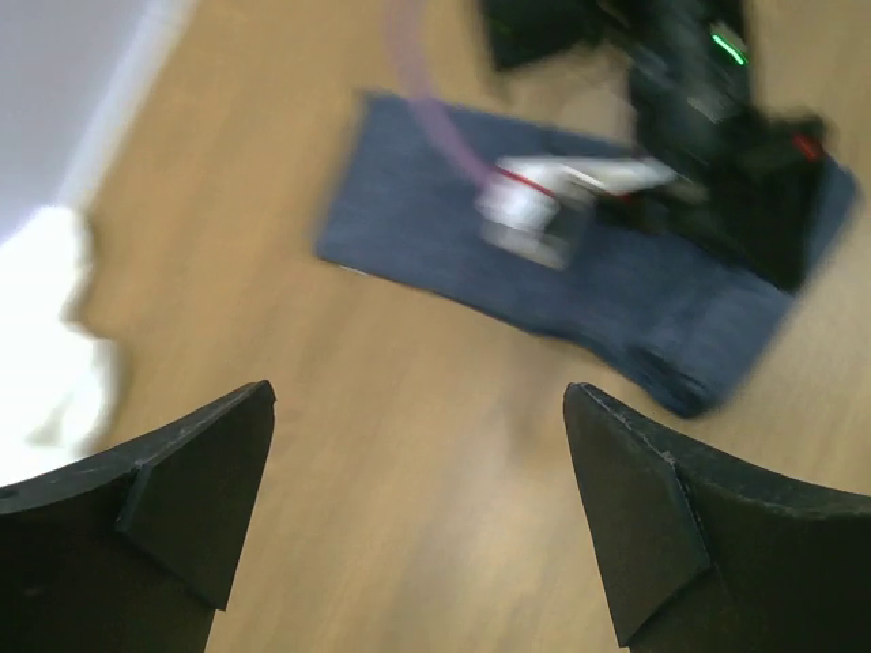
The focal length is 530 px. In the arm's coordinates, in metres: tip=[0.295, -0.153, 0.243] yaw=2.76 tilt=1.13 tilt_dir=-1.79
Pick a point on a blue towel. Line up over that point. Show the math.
Blue towel: pixel (682, 323)
Spot straight below the gripper: (541, 426)
Gap right in the image ~ 0.091 m
Gap up in the image ~ 0.058 m
Image right, in the arm's axes = (cos(yaw), sin(yaw)) = (cos(2.76), sin(2.76)) = (-0.928, 0.372)
Image up, in the arm's axes = (-sin(yaw), cos(yaw)) = (-0.372, -0.928)
Move = gap right * image right + gap up * image up = 0.091 * (-0.928, 0.372) + 0.058 * (-0.372, -0.928) = (-0.106, -0.020) m
Target = tip + move = (0.295, -0.153) + (-0.106, -0.020) = (0.189, -0.173) m
Distance to move = sqrt((-0.106)**2 + (-0.020)**2) = 0.108 m
Lined up already (within 0.02 m)? 0.108 >= 0.02, so no
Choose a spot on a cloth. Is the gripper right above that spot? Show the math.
Cloth: pixel (59, 370)
Spot straight below the gripper: (541, 426)
Gap right in the image ~ -0.393 m
Gap up in the image ~ 0.051 m
Image right, in the arm's axes = (cos(yaw), sin(yaw)) = (cos(2.76), sin(2.76)) = (-0.928, 0.372)
Image up, in the arm's axes = (-sin(yaw), cos(yaw)) = (-0.372, -0.928)
Move = gap right * image right + gap up * image up = -0.393 * (-0.928, 0.372) + 0.051 * (-0.372, -0.928) = (0.346, -0.194) m
Target = tip + move = (0.295, -0.153) + (0.346, -0.194) = (0.641, -0.347) m
Distance to move = sqrt(0.346**2 + (-0.194)**2) = 0.397 m
Lined up (within 0.02 m)? 0.397 >= 0.02, so no
